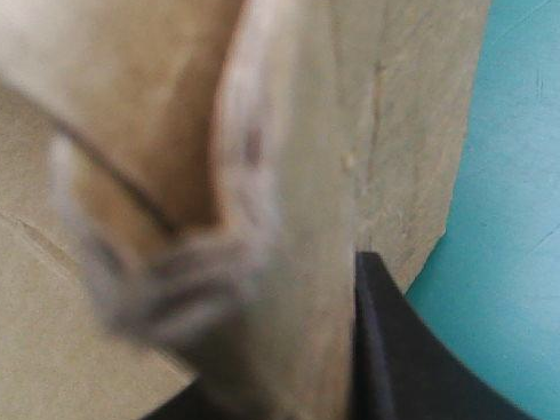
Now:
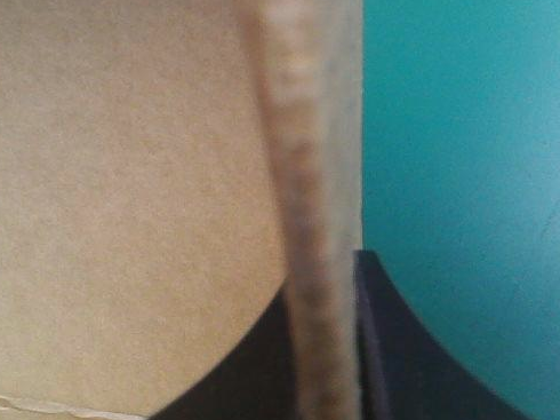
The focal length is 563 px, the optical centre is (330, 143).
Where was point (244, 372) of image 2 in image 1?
on the gripper
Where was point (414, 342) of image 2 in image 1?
on the gripper
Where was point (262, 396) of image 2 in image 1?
on the gripper
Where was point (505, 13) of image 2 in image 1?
out of view
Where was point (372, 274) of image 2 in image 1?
on the gripper
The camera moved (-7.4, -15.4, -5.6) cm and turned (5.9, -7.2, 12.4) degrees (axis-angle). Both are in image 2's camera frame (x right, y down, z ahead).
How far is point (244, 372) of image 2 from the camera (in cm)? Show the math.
Match in image 1: it moves with the camera, so can't triangulate
Depth by eye ≈ 7.5 cm
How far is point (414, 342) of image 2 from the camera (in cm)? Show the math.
Match in image 1: it moves with the camera, so can't triangulate
Depth by eye ≈ 8.4 cm
